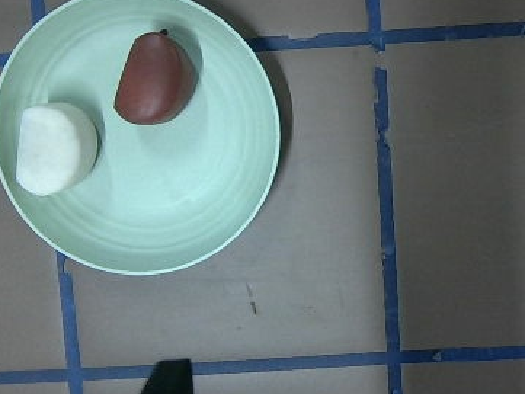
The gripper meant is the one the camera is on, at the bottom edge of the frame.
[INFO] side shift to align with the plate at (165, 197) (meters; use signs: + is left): 0.14
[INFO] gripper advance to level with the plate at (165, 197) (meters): 0.33
